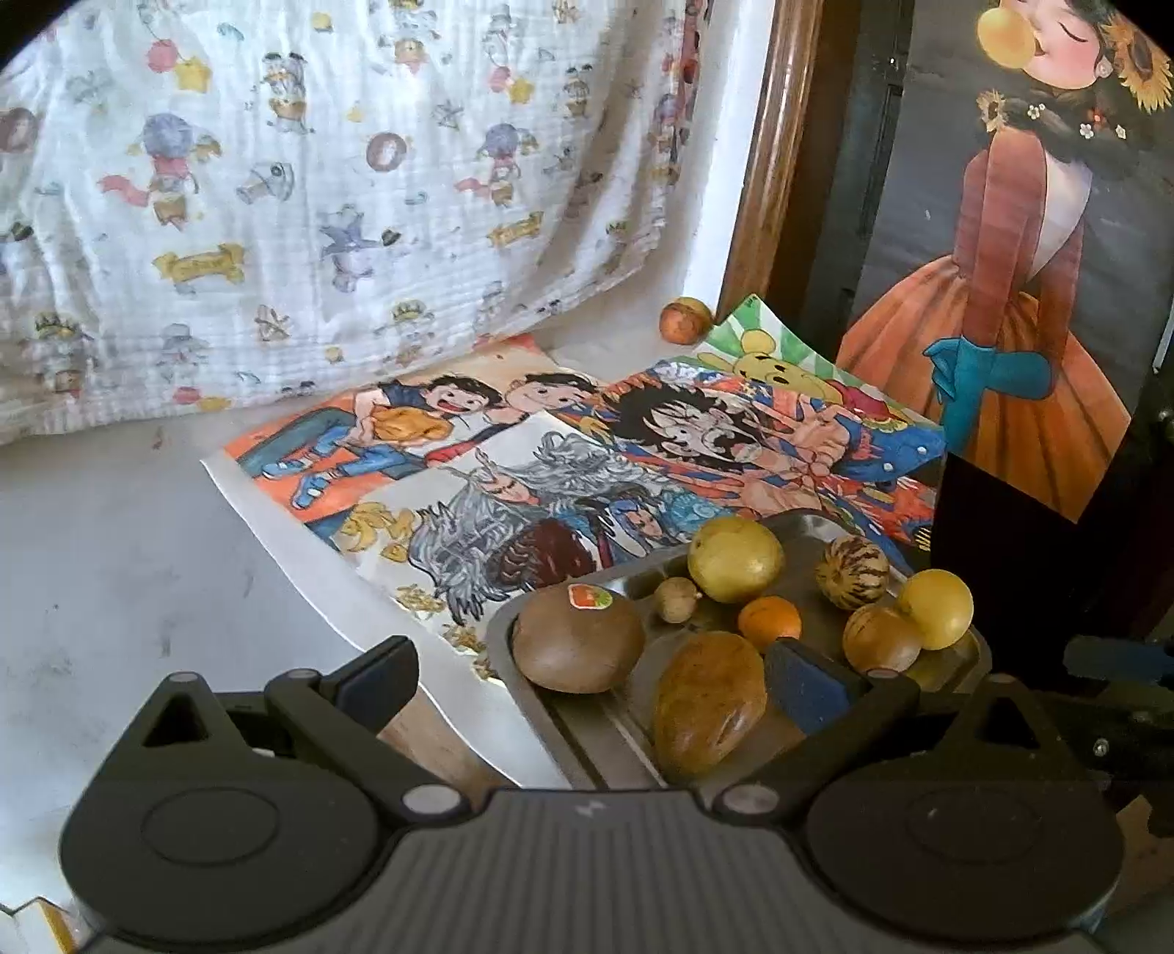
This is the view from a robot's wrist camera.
Input: If I exchange the positions of the brown oval fruit at pixel (577,634) and the striped fruit at pixel (853,568), which way does the striped fruit at pixel (853,568) travel in this photo, left or right?
Output: left
Input: Moving a pointer rightward across the image, is the striped fruit at pixel (853,568) reached after the brown oval fruit at pixel (577,634)?
Output: yes
